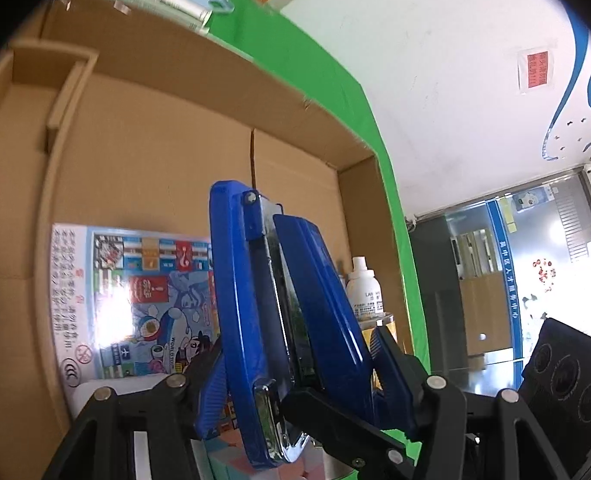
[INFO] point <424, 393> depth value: 0.069 m.
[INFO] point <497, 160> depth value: 1.248 m.
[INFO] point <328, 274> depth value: 0.105 m.
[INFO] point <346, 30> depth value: 0.579 m.
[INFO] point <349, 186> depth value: 0.390 m.
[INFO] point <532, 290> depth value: 1.485 m.
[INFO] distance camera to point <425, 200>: 1.871 m.
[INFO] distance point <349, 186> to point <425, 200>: 1.764 m.
